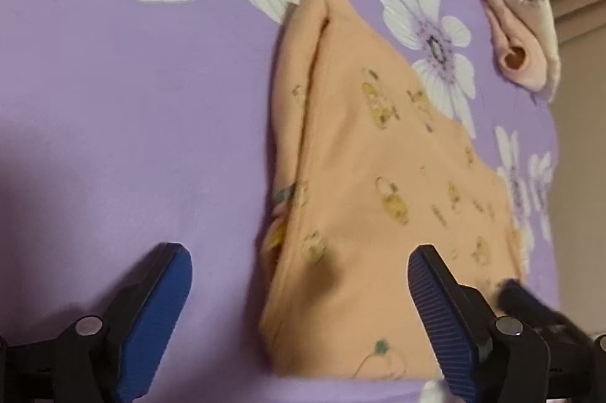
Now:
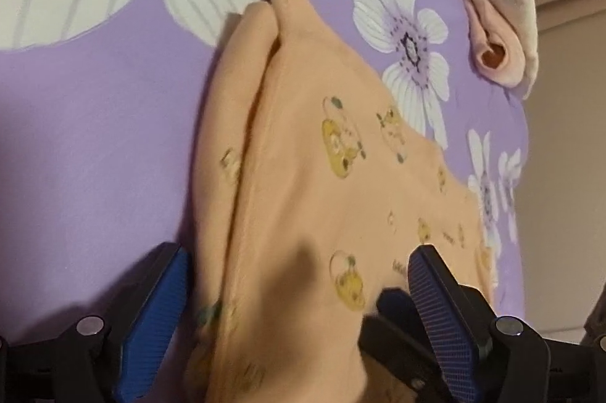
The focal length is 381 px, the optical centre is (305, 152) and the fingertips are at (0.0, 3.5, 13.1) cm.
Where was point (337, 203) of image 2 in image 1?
[378, 144]
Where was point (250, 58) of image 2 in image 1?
[308, 28]
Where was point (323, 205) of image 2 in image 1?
[367, 142]
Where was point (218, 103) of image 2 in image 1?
[288, 54]
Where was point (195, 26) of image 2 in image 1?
[265, 8]
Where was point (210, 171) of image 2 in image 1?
[285, 96]
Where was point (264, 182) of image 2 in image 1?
[323, 112]
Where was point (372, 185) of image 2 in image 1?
[406, 141]
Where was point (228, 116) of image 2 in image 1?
[295, 63]
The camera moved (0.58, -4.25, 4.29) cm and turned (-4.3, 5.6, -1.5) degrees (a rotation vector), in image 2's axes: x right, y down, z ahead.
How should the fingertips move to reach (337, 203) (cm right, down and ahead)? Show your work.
Same point in image 1: (378, 144)
Lens distortion: small
With the camera's turn undone = (378, 144) rotated by (4.3, -5.6, 1.5) degrees = (341, 117)
Shift in y = 117 − 203 = -86 px
Pixels from centre = 117 − 152 = -35 px
Depth = (focal length × move down − pixels from centre × move ahead) / shift = (381 × (-4.25) − (-35) × 4.29) / (-86) = (-1619.25 − (-150.15)) / (-86) = -1469.1 / (-86) = 17.1 cm
Right of the camera = (x − centre x) × depth / focal length = (337 − 305) × 17.1 / 381 = 1.4 cm
Down from the camera = (y − centre y) × depth / focal length = (203 − 152) × 17.1 / 381 = 2.3 cm
Offset = (right, down, depth) − fingertips = (1.4, 2.3, 17.1) − (0.0, 3.5, 13.1) = (1.4, -1.2, 4.0) cm
Would closing now pinch that exact spot? no
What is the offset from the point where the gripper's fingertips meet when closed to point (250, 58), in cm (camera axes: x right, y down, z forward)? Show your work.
Same point in image 1: (308, 28)
Lens distortion: small
With the camera's turn undone = (308, 28) rotated by (4.3, -5.6, 1.5) degrees = (274, -5)
Shift in y = -5 − 58 = -63 px
Pixels from centre = -5 − 152 = -157 px
Depth = (focal length × move down − pixels from centre × move ahead) / shift = (381 × (-4.25) − (-157) × 4.29) / (-63) = (-1619.25 − (-673.53)) / (-63) = -945.72 / (-63) = 15.0 cm
Right of the camera = (x − centre x) × depth / focal length = (250 − 305) × 15.0 / 381 = -2.2 cm
Down from the camera = (y − centre y) × depth / focal length = (58 − 152) × 15.0 / 381 = -3.7 cm
Offset = (right, down, depth) − fingertips = (-2.2, -3.7, 15.0) − (0.0, 3.5, 13.1) = (-2.2, -7.2, 1.9) cm
Would closing now pinch that exact spot? no
